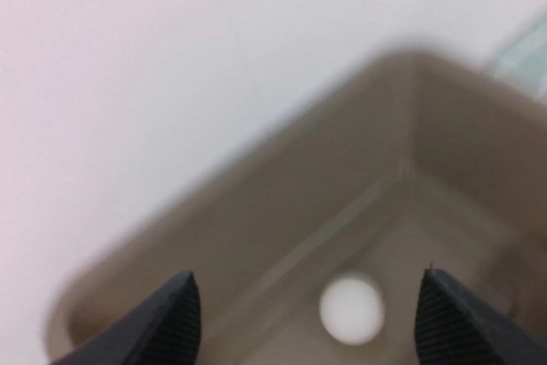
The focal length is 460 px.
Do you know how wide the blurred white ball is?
4.2 cm
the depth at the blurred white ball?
27.8 cm
